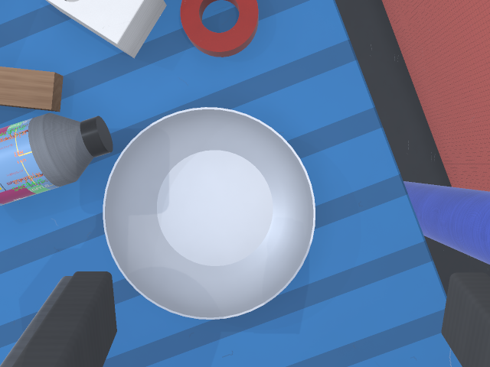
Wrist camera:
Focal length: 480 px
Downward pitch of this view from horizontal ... 87°
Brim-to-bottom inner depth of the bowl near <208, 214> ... 4.8 cm
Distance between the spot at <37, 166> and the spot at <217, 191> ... 14.0 cm
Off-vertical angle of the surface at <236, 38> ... 90°
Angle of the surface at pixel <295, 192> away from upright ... 37°
